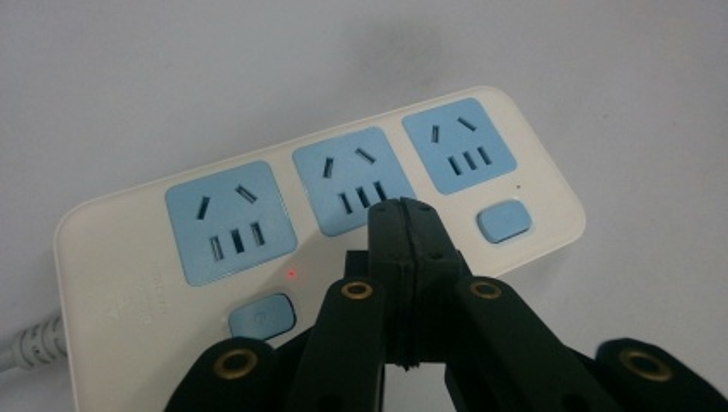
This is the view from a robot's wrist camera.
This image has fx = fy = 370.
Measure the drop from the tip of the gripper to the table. The tips are 37 millimeters up.
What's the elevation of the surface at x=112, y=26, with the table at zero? Its height is 0 millimeters.
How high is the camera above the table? The camera is at 142 millimeters.
